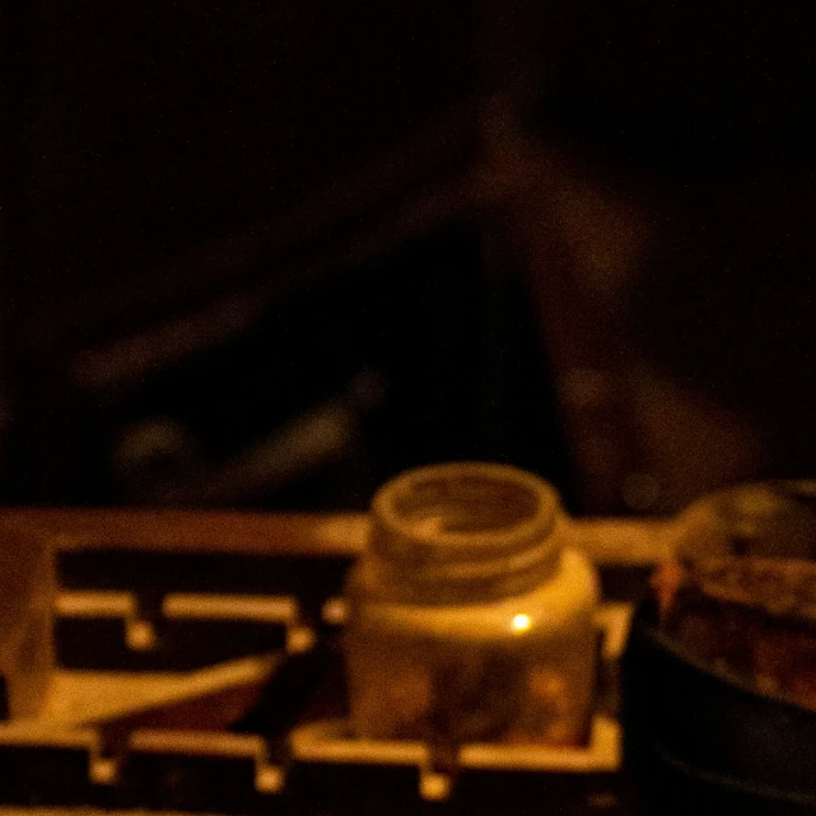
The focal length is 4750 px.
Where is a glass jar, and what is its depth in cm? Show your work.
Position in the image: (471, 614)
Endpoints: (457, 461), (484, 740)
Size in the image = sqrt((484 - 457)**2 + (740 - 461)**2) = 280 px
Physical size ~ 7.2 cm
Distance = focal length * physical size / size in the image = 4750 * 7.2 / 280 = 122.1 cm
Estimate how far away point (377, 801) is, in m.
1.23
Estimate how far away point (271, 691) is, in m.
1.29
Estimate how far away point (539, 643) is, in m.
1.23
